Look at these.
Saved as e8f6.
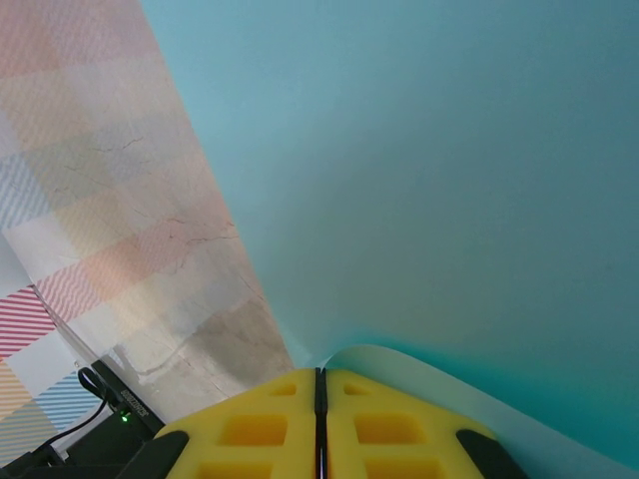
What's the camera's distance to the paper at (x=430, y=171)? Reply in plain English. 2.2 inches, roughly.
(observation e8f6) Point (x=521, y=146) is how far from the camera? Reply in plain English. 1.9 inches from the camera.
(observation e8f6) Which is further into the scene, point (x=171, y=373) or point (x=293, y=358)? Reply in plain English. point (x=171, y=373)
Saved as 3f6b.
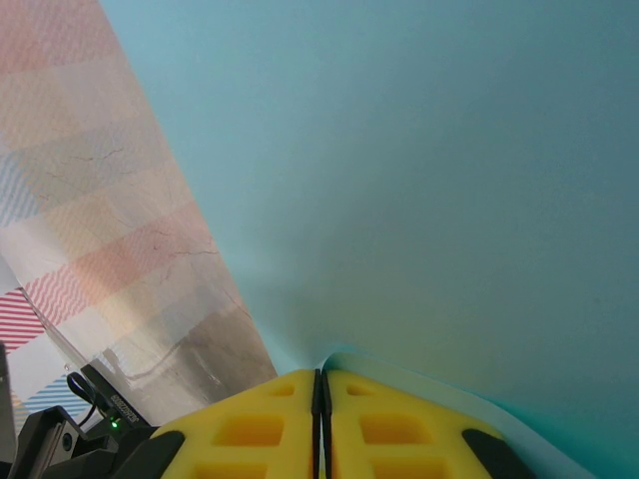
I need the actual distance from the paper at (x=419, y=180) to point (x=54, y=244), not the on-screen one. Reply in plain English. That's roughly 9.9 inches.
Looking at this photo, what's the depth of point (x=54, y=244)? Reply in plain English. Its depth is about 9.3 inches.
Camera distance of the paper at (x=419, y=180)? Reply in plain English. Looks like 2.1 inches.
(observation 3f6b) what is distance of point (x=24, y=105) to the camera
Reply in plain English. It's 5.7 inches away.
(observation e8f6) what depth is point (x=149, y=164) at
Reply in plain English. It's about 4.6 inches away.
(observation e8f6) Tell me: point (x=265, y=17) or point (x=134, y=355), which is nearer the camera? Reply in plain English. It's point (x=265, y=17).
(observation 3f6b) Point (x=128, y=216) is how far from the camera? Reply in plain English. The camera is 5.1 inches from point (x=128, y=216).
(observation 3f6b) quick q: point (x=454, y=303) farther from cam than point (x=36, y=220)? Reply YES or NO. NO
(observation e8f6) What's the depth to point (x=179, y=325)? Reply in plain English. Its depth is about 6.9 inches.
